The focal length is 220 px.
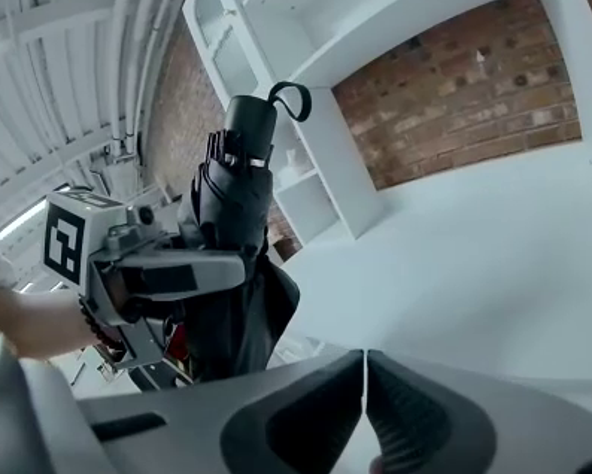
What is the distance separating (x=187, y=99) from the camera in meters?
1.637

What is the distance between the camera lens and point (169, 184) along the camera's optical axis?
289.7 centimetres

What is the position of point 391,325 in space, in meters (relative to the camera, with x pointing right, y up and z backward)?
(0.146, -0.144, -0.321)

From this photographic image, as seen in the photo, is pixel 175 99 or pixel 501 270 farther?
pixel 175 99

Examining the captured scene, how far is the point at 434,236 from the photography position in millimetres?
466

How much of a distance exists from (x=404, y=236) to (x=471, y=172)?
0.304 metres

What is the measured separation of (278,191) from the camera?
2.848 ft

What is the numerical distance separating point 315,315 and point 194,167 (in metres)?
2.062

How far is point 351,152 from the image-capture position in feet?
2.464

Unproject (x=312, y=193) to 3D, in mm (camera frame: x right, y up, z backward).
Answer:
(68, 194, -988)

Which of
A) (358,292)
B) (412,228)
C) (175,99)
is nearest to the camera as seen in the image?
(358,292)

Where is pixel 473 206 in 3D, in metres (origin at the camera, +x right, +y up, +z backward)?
(0.459, 0.084, -0.467)

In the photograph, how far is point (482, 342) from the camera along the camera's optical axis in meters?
0.195

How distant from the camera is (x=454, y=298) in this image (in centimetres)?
28.1

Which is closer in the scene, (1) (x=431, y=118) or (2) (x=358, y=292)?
(2) (x=358, y=292)

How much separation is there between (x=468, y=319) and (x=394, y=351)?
4.53 inches

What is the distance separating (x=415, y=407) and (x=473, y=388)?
22 mm

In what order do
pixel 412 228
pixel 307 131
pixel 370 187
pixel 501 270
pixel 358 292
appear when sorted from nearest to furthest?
pixel 501 270
pixel 358 292
pixel 412 228
pixel 307 131
pixel 370 187

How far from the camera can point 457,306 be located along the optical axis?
0.873ft

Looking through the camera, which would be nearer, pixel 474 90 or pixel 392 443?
pixel 392 443

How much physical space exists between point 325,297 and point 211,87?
5.071 ft

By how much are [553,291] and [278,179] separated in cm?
87.1

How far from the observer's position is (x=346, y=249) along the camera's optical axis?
27.25 inches
